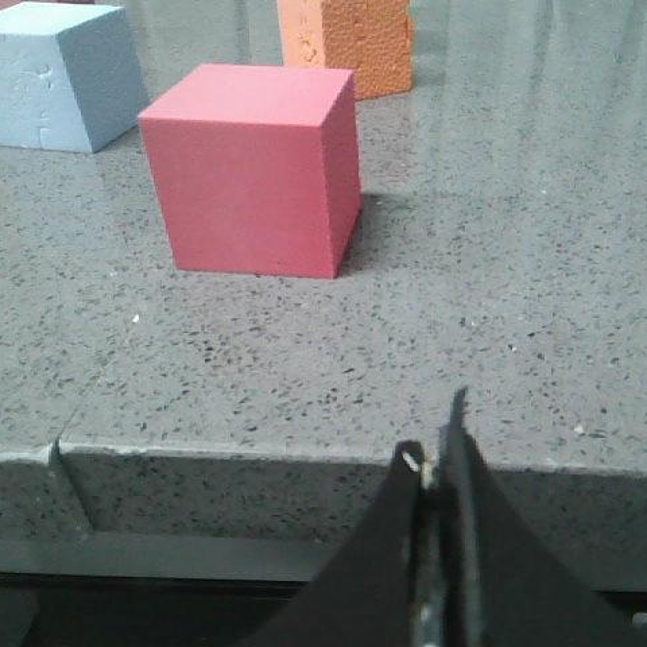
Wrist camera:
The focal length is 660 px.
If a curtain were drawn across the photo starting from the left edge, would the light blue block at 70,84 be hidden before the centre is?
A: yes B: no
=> A
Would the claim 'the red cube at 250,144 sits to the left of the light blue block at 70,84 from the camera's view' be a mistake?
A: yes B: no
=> A
